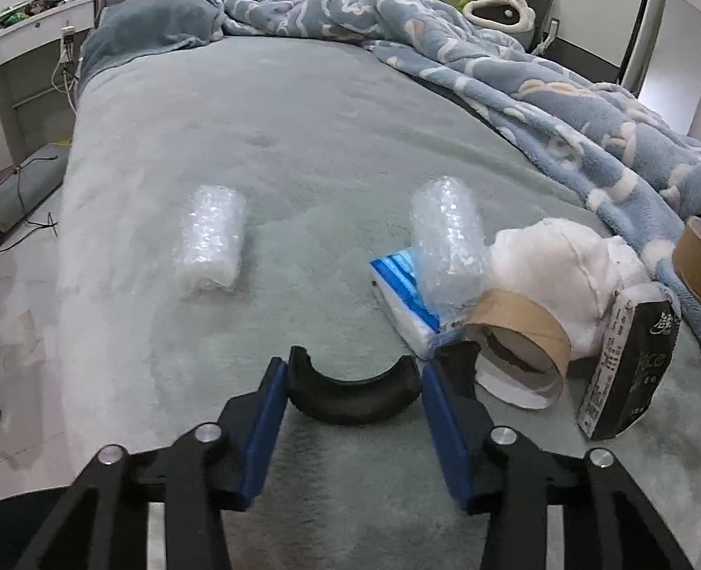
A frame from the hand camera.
depth at point [480, 540] (millimeters)	98
point [448, 121] depth (millimeters)	376
front-most of point [315, 413], point [278, 562]	point [278, 562]
